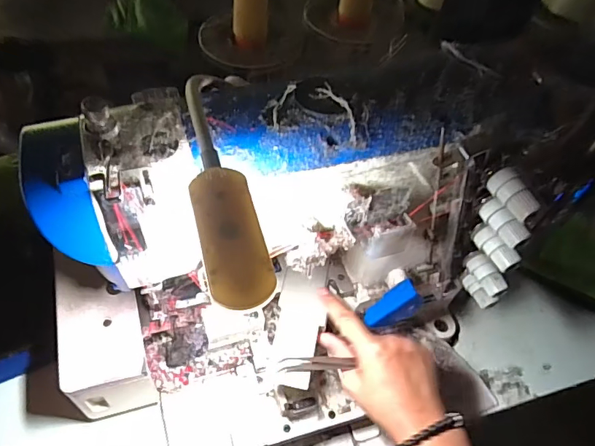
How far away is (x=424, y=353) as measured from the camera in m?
0.43

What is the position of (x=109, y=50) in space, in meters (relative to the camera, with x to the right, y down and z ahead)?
(-0.543, -0.498, 1.315)

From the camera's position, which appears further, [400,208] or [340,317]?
[340,317]

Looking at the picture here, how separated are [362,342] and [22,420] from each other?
0.37 m

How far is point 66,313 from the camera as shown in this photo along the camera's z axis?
1.426 ft

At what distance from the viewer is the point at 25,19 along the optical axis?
4.973ft

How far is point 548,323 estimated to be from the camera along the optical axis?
2.009 ft

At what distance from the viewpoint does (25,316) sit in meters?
0.49

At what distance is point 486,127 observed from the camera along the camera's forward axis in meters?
0.29

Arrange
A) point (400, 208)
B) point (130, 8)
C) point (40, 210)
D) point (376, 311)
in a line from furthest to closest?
1. point (130, 8)
2. point (376, 311)
3. point (400, 208)
4. point (40, 210)

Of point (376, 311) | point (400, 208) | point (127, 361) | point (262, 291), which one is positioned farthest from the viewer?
point (376, 311)

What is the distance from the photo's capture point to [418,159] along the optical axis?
34.5cm

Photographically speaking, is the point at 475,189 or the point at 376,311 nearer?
the point at 475,189

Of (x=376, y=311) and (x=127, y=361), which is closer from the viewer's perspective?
(x=127, y=361)

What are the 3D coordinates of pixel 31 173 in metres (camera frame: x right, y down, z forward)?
(-0.159, -0.030, 0.266)

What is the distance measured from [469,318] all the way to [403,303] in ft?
0.62

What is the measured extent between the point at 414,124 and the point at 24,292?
0.45 meters

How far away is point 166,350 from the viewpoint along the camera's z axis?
19.33 inches

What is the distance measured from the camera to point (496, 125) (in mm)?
293

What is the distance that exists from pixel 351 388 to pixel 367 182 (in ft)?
0.65

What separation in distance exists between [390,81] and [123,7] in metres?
1.30

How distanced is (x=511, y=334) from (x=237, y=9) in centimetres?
51.0

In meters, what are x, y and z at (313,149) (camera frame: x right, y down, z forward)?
(0.010, -0.048, 0.308)
